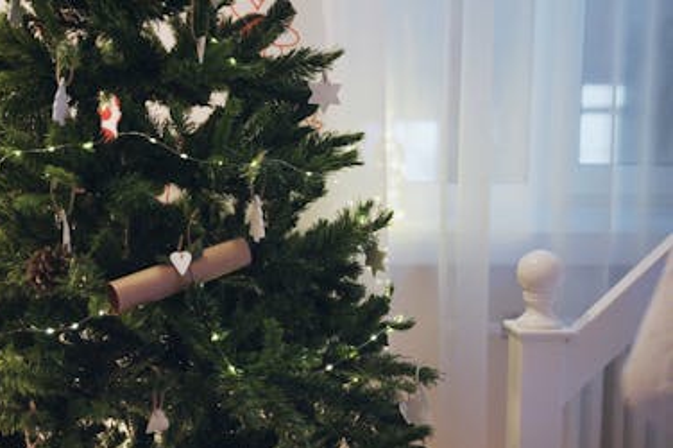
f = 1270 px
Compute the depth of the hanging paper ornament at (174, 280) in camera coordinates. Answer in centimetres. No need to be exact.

180 centimetres

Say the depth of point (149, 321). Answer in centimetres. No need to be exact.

184 centimetres

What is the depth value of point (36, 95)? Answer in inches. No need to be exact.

74 inches

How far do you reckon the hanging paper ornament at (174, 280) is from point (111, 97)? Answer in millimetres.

279 millimetres

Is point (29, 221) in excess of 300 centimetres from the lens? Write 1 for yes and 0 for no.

0

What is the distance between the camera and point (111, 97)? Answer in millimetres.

1830 millimetres

